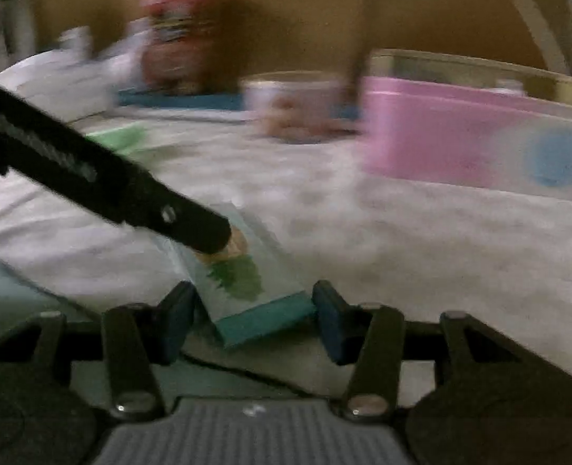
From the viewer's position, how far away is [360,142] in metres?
0.34

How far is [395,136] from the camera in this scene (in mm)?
285

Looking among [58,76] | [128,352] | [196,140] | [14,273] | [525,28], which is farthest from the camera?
[525,28]

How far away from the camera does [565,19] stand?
439 millimetres

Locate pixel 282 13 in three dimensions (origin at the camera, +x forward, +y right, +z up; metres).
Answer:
(0.582, 0.000, 0.363)

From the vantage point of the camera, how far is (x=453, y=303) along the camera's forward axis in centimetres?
17.1

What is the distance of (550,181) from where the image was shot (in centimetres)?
26.4

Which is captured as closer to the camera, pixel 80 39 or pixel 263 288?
pixel 263 288

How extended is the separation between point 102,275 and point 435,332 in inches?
6.46

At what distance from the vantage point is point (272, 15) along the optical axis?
0.59 m

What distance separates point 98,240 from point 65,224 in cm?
3.5

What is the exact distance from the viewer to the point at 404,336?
0.09m

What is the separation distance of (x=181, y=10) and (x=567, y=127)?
1.757 ft

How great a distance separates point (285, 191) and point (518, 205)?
0.17 meters

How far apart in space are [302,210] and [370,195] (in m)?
0.05

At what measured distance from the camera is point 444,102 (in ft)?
0.85

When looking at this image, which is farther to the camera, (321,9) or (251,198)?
(321,9)

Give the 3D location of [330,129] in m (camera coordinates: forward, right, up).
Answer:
(0.352, 0.042, 0.095)

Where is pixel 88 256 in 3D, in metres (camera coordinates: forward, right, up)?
(0.199, -0.109, -0.015)

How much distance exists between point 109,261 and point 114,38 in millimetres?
673

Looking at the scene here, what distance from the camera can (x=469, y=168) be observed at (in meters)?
0.28

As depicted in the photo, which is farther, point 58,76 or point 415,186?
point 58,76

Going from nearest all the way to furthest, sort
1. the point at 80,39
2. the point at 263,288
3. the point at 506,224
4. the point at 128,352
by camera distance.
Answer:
the point at 128,352
the point at 263,288
the point at 506,224
the point at 80,39
